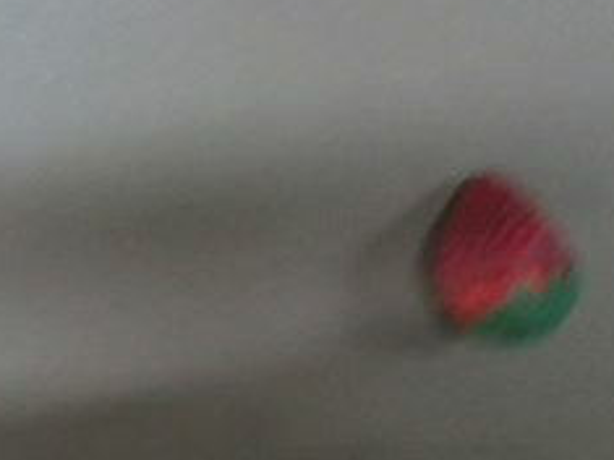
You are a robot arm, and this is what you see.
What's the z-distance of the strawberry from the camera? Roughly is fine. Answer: The strawberry sits about 229 millimetres away.
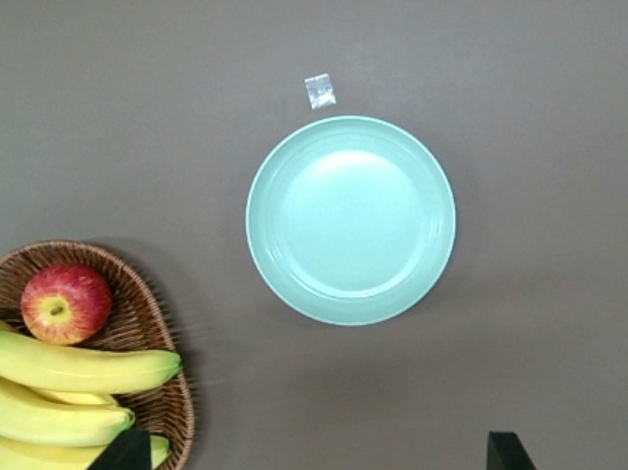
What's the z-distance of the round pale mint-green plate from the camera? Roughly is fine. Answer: The round pale mint-green plate sits about 547 millimetres away.
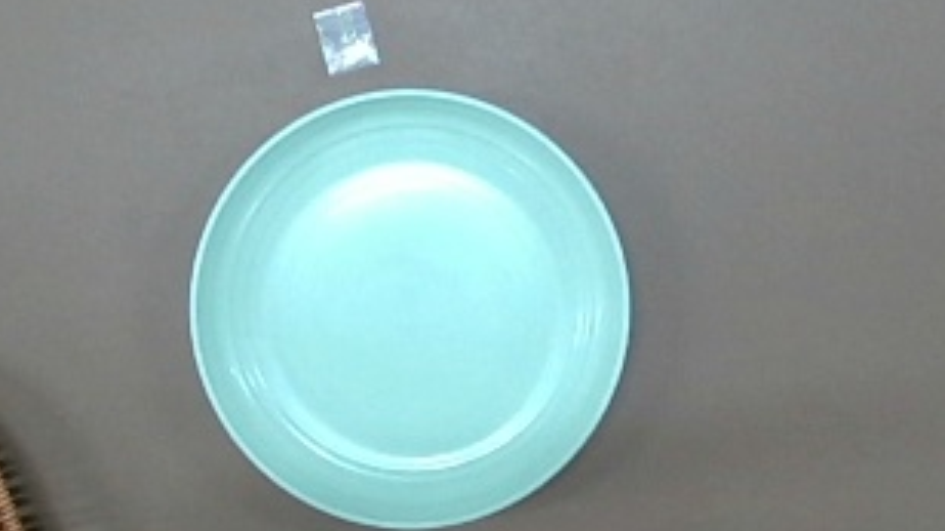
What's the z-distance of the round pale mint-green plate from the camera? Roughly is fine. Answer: The round pale mint-green plate sits about 547 millimetres away.
